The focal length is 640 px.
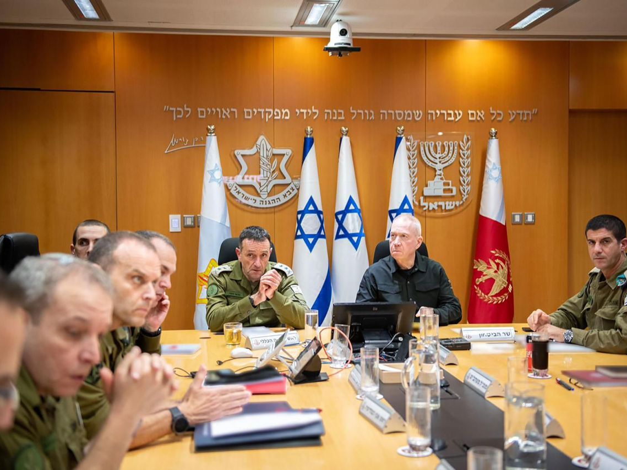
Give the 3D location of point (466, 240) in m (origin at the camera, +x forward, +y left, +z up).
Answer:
(6.07, -1.45, -0.05)

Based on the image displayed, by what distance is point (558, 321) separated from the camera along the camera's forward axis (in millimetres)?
3617

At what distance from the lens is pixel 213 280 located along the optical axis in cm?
399

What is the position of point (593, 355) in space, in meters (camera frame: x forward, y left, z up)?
(3.00, -1.32, -0.57)

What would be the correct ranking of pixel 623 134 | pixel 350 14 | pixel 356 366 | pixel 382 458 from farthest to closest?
pixel 623 134, pixel 350 14, pixel 356 366, pixel 382 458

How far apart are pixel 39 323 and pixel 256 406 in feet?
3.07

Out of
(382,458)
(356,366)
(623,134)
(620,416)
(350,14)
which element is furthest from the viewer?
(623,134)

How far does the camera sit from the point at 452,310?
3.95 metres

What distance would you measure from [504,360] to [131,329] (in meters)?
1.64

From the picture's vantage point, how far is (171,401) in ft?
7.14

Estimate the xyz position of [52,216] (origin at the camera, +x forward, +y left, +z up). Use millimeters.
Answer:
(5628, 2272, 165)

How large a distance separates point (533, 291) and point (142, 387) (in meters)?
5.26

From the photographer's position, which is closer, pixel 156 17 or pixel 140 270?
pixel 140 270

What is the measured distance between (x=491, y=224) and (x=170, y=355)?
3.69 m

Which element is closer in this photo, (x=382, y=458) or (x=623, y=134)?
(x=382, y=458)

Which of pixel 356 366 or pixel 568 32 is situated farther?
pixel 568 32

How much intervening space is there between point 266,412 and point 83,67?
4.46 m

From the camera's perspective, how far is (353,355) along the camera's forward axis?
2.98 metres

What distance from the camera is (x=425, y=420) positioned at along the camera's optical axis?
1776mm

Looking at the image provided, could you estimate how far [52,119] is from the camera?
559cm

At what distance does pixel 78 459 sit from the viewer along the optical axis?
157cm

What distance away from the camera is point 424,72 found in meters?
5.97

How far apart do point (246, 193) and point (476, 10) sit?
249cm
